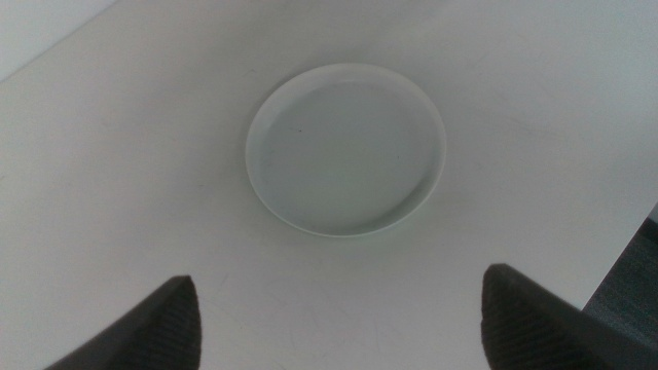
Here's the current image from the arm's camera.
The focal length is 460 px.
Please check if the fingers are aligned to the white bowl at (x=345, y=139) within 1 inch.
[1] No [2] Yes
1
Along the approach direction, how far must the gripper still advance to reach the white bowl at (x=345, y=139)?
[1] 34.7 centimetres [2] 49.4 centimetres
1
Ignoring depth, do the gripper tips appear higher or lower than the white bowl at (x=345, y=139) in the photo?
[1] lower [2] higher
1
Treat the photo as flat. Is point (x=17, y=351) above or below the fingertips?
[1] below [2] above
1
